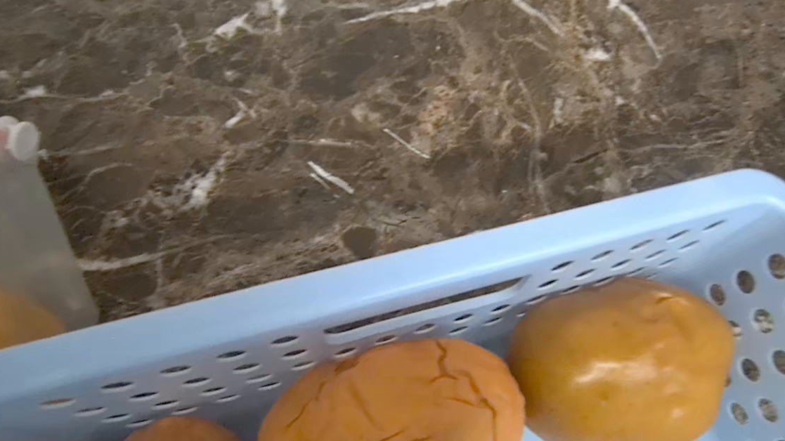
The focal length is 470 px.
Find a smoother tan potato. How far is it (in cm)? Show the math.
Pixel: (618, 352)
Edge pixels: (508, 355), (726, 377)
Apparent size = √((726 − 508)² + (377 − 355)²) = 219 px
Physical size ≈ 7.5 cm
Depth = focal length × physical size ÷ apparent size = 470 × 7.5 ÷ 219 = 16.1 cm
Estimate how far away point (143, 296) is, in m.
0.202
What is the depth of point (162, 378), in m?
0.135
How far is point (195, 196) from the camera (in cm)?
21.9
